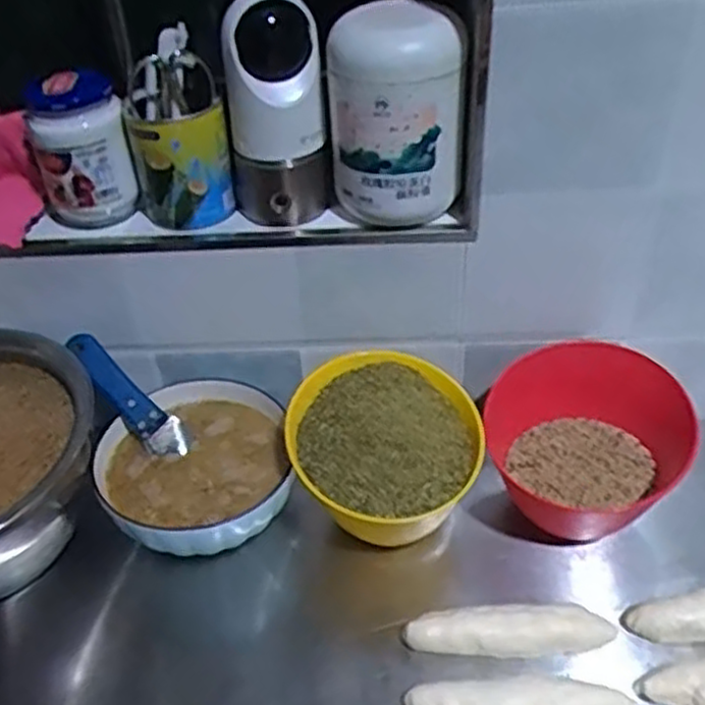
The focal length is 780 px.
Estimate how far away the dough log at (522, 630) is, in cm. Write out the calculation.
Edges: (403, 630), (616, 630)
Physical size ≈ 16.5 cm
Apparent size = 616 − 403 = 213 px
Depth = focal length × physical size ÷ apparent size = 780 × 16.5 ÷ 213 = 60.4 cm
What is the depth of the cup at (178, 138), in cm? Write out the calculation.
Edges: (162, 29), (208, 227)
Physical size ≈ 17.4 cm
Apparent size = √((208 − 162)² + (227 − 29)²) = 203 px
Depth = focal length × physical size ÷ apparent size = 780 × 17.4 ÷ 203 = 66.9 cm
